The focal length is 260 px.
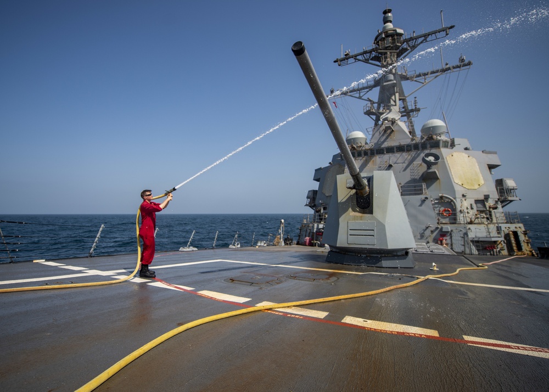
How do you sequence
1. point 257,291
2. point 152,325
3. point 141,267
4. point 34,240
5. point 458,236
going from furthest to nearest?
point 34,240 > point 458,236 > point 141,267 > point 257,291 > point 152,325

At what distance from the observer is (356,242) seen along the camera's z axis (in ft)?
21.1

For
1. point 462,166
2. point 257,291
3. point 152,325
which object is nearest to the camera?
point 152,325

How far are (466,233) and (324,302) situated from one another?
41.7 ft

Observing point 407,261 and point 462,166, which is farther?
point 462,166

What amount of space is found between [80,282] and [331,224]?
5544 mm

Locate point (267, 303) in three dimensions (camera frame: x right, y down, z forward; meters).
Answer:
(-0.09, 1.37, 3.34)

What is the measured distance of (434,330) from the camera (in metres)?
2.59

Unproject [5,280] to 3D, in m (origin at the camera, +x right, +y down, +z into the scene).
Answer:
(-4.29, 1.35, 4.20)

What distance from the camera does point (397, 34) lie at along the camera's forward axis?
66.4 ft

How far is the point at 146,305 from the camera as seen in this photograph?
3.20 m

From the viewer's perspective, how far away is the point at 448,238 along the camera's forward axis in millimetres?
12922

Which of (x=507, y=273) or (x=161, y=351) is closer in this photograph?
(x=161, y=351)

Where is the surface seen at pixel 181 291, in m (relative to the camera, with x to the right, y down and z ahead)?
(-1.36, 1.41, 3.88)

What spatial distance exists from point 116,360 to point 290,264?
5.41 metres

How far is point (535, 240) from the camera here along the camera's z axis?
33125 mm

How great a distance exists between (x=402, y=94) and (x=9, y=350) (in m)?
24.2

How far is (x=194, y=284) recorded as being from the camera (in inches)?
172

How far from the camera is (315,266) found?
22.1ft

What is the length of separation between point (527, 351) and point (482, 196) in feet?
52.4

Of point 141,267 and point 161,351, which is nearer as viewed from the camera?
point 161,351

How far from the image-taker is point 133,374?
1.74 m

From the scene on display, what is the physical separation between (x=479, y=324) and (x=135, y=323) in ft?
11.6
